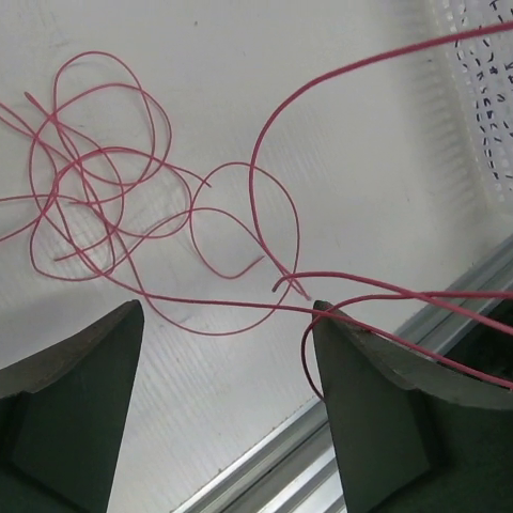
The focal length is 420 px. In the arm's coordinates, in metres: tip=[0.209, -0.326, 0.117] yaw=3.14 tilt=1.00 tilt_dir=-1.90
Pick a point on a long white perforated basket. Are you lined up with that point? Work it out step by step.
Long white perforated basket: at (511, 75)
Where the gripper would land, going straight down: (135, 300)
Offset right in the picture ~ 0.269 m
Offset up in the picture ~ 0.163 m
Picture right, in the arm's axes = (cos(yaw), sin(yaw)) = (cos(3.14), sin(3.14)) = (-1.000, 0.002)
Picture up, in the arm's axes = (-sin(yaw), cos(yaw)) = (-0.002, -1.000)
Move = offset right * picture right + offset up * picture up = 0.269 * (-1.000, 0.002) + 0.163 * (-0.002, -1.000) = (-0.269, -0.162) m
New position = tip + move = (0.209, -0.326) + (-0.269, -0.162) = (-0.060, -0.488) m
Length of the move = sqrt((-0.269)**2 + (-0.162)**2) = 0.314 m
Lined up (within 0.02 m)? 0.314 >= 0.02, so no
